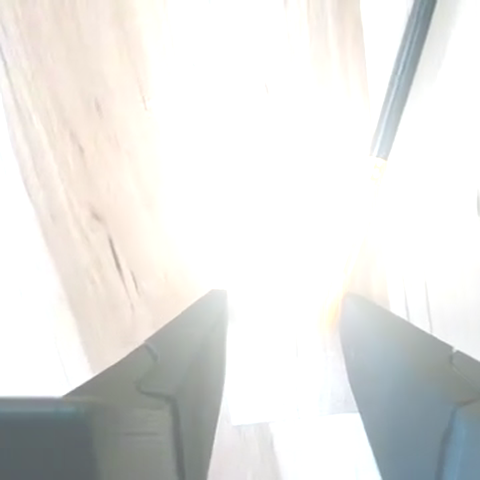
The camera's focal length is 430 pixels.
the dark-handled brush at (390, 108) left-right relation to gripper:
Right.
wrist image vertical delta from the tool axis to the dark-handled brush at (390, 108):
Up 5.1 centimetres.
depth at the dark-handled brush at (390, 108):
8.9 centimetres.
